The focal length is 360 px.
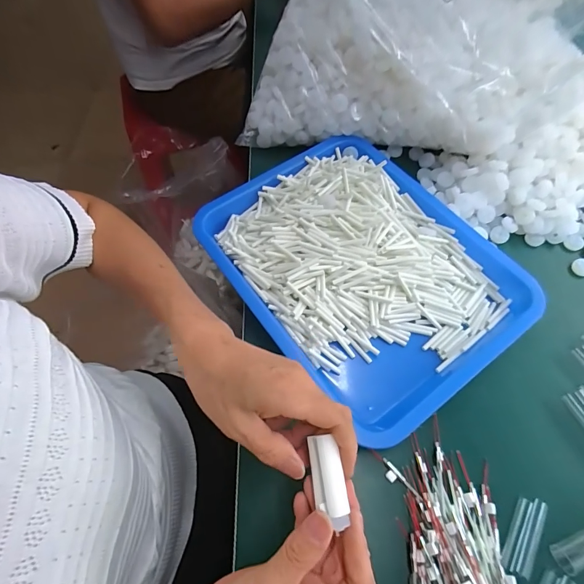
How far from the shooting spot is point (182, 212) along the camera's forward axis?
101.7 centimetres

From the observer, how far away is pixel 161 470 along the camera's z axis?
380 mm

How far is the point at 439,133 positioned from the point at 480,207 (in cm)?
10.4

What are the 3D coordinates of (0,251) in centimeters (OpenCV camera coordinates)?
(-19.9, -2.8, 24.7)

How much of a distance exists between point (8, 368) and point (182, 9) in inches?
27.81

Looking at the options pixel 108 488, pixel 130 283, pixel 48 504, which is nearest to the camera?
pixel 48 504

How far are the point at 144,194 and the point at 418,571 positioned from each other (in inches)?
32.86

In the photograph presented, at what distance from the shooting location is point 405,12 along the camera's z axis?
1.454 ft

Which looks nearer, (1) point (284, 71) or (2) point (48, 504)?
(2) point (48, 504)

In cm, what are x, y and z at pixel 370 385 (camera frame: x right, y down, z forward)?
(7.9, 9.4, 36.5)

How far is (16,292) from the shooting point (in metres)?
0.272

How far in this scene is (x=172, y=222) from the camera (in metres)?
1.005

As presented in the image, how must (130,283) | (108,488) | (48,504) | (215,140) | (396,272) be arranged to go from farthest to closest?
(215,140) → (396,272) → (130,283) → (108,488) → (48,504)

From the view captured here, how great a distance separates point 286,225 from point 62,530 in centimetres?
32.7

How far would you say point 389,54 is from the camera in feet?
1.384

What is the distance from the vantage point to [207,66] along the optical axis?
827mm

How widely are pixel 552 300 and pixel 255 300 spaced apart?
0.335 m

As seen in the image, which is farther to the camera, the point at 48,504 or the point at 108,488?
the point at 108,488

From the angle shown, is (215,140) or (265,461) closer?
(265,461)

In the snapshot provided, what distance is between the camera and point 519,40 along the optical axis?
44.9 cm

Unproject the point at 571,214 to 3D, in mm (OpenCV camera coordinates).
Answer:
(335, -93, 434)

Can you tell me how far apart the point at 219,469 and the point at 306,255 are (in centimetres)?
29.1

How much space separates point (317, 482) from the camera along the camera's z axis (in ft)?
0.808
